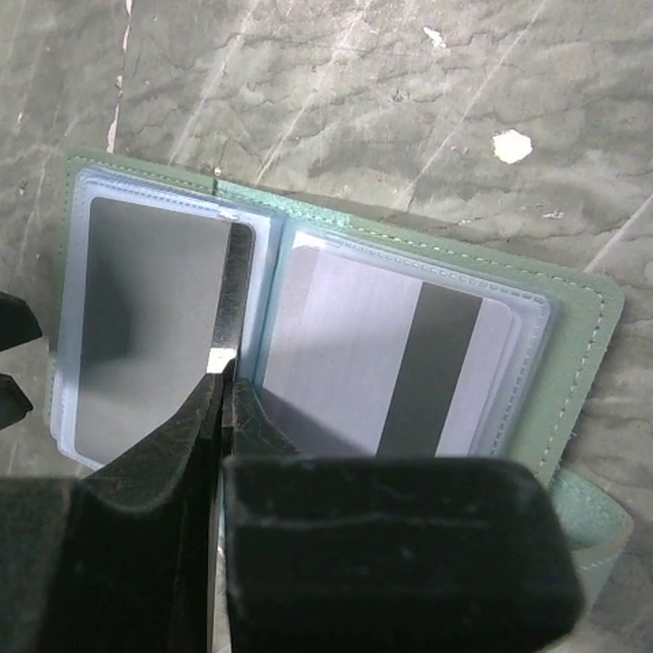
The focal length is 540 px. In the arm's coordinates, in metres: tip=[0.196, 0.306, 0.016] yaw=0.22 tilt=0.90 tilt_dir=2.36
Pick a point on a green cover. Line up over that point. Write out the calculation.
Green cover: pixel (596, 524)
Going straight down, the gripper lands at: (248, 378)
Gap right in the picture ≈ 0.087 m
Gap up in the picture ≈ -0.018 m
Picture right, in the arm's axes = (cos(yaw), sin(yaw)) = (cos(0.22), sin(0.22)) = (0.976, 0.218)
Picture up, in the arm's axes = (-sin(yaw), cos(yaw)) = (-0.218, 0.976)
Move = gap right * picture right + gap up * picture up = 0.087 * (0.976, 0.218) + (-0.018) * (-0.218, 0.976) = (0.089, 0.001) m
New position = tip + move = (0.196, 0.306) + (0.089, 0.001) = (0.285, 0.307) m
Length of the move = sqrt(0.089^2 + 0.001^2) = 0.089 m
Lined up before moving (within 0.02 m)? 0.089 >= 0.02, so no
